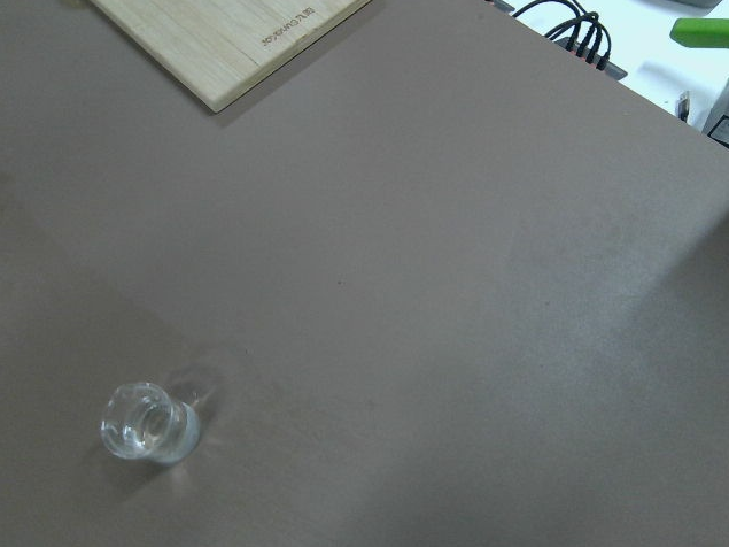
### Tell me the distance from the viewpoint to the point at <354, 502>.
38.2cm

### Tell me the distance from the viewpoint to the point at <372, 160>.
50.3cm

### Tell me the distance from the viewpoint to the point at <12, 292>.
47.0cm

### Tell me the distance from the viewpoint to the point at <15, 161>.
53.0cm

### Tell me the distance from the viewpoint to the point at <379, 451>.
39.5cm

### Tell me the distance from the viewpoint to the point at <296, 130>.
52.3cm

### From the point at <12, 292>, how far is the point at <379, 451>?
35.1cm

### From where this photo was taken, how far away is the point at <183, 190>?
50.3cm

